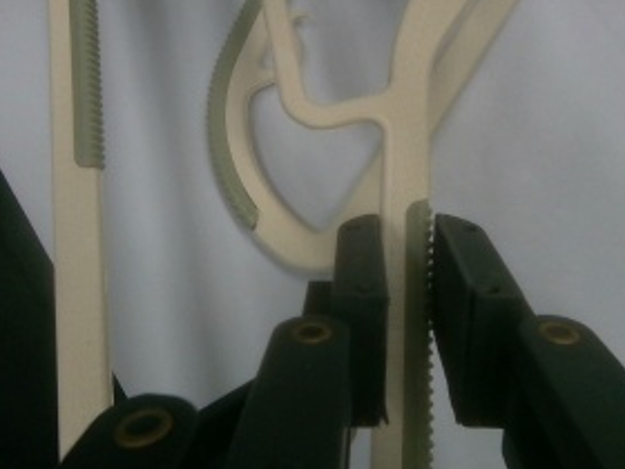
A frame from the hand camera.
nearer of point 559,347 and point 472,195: point 559,347
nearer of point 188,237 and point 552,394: point 552,394
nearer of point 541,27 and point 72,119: point 72,119
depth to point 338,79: 163 mm
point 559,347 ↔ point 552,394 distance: 9 mm
